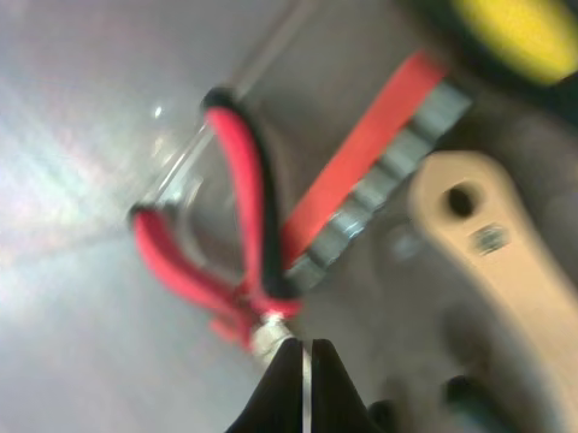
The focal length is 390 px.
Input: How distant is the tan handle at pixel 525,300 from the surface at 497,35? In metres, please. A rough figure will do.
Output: approximately 0.07 m
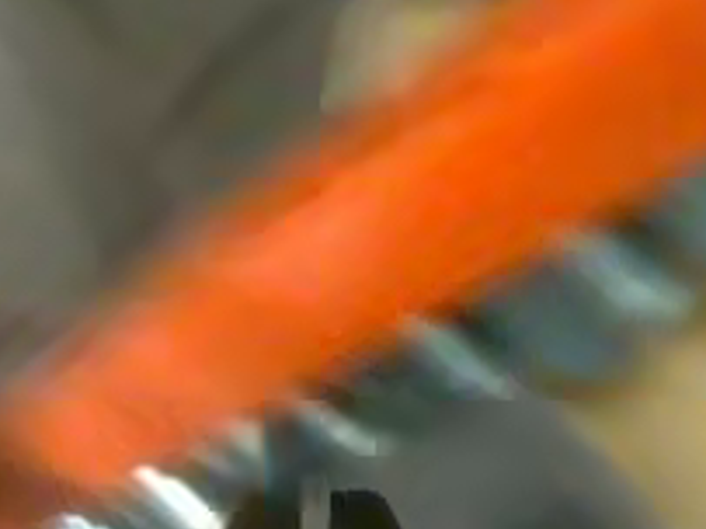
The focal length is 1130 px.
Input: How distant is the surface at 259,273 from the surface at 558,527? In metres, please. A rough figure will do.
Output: approximately 0.05 m
